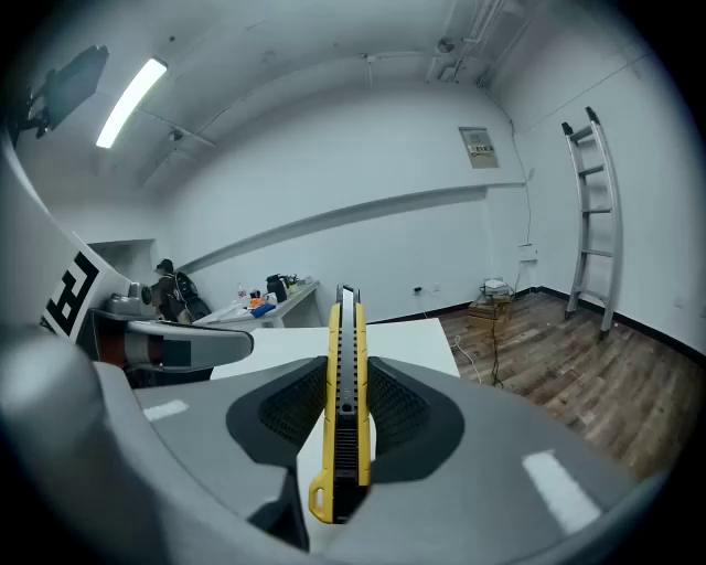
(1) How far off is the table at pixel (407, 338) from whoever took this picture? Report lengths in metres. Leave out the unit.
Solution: 0.45
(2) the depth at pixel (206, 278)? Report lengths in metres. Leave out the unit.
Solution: 2.15
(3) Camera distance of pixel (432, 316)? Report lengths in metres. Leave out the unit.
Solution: 1.90
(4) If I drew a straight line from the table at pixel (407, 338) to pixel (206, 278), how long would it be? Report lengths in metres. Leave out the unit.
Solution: 3.01
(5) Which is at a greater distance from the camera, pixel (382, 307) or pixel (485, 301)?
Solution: pixel (382, 307)
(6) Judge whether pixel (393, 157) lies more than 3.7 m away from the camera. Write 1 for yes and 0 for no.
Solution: 0
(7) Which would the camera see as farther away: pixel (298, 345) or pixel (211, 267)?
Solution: pixel (211, 267)
